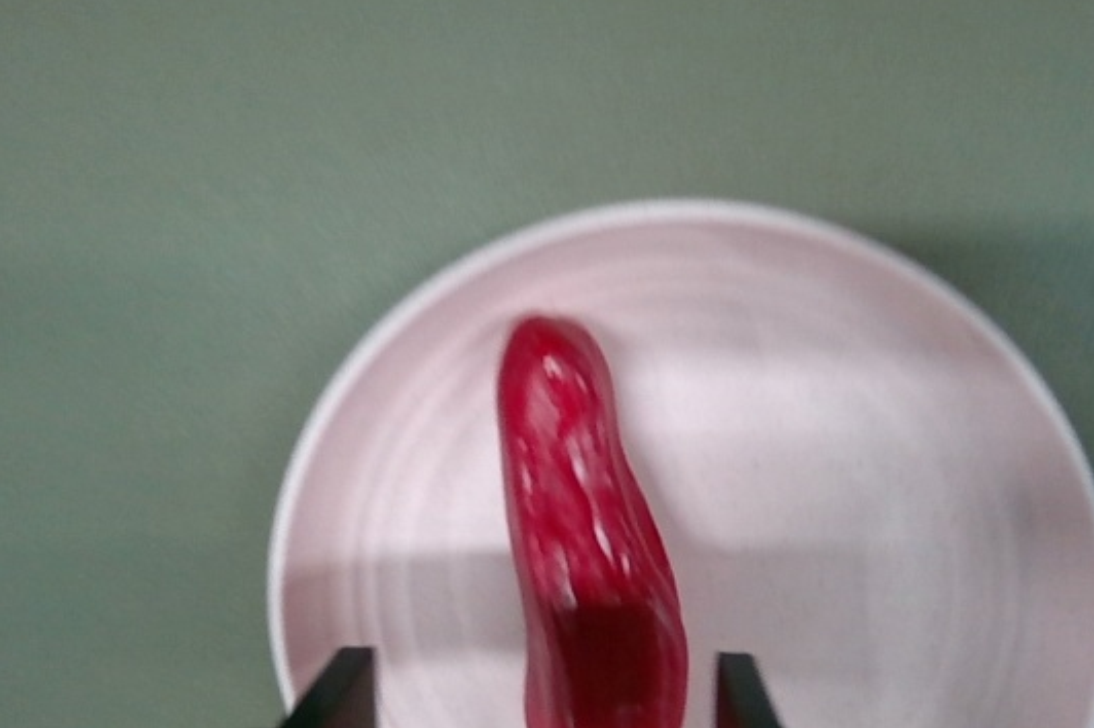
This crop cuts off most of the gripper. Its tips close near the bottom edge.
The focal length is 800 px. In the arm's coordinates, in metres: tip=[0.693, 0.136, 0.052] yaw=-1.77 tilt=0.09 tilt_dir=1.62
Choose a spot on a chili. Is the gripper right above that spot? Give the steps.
Chili: at (589, 611)
Going straight down, the gripper lands at: (553, 685)
Error right in the image ≈ 0.009 m
Error up in the image ≈ 0.017 m
Image right, in the arm's axes = (cos(yaw), sin(yaw)) = (cos(-1.77), sin(-1.77)) = (-0.198, -0.980)
Image up, in the arm's axes = (-sin(yaw), cos(yaw)) = (0.980, -0.198)
Move = error right × image right + error up × image up = 0.009 × (-0.198, -0.980) + 0.017 × (0.980, -0.198) = (0.015, -0.012) m
Goal = tip + move = (0.693, 0.136) + (0.015, -0.012) = (0.708, 0.124) m
Length of the move = √(0.015² + (-0.012)²) = 0.019 m
Lined up (within 0.02 m)? 0.019 < 0.02, so yes
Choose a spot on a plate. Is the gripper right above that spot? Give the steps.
Plate: at (856, 529)
Going straight down, the gripper lands at: (553, 685)
Error right in the image ≈ 0.074 m
Error up in the image ≈ 0.026 m
Image right, in the arm's axes = (cos(yaw), sin(yaw)) = (cos(-1.77), sin(-1.77)) = (-0.198, -0.980)
Image up, in the arm's axes = (-sin(yaw), cos(yaw)) = (0.980, -0.198)
Move = error right × image right + error up × image up = 0.074 × (-0.198, -0.980) + 0.026 × (0.980, -0.198) = (0.011, -0.078) m
Goal = tip + move = (0.693, 0.136) + (0.011, -0.078) = (0.704, 0.058) m
Length of the move = √(0.011² + (-0.078)²) = 0.079 m
Lined up (within 0.02 m)? 0.079 ≥ 0.02, so no
